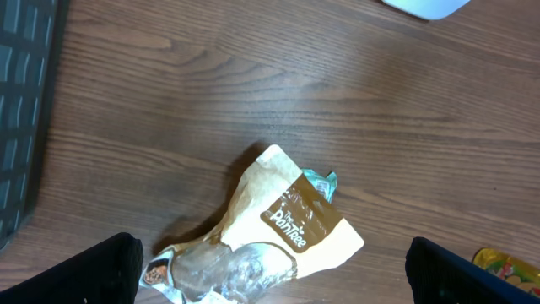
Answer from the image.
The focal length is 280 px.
Right now, the teal packet is 9.6 inches from the gripper tips.
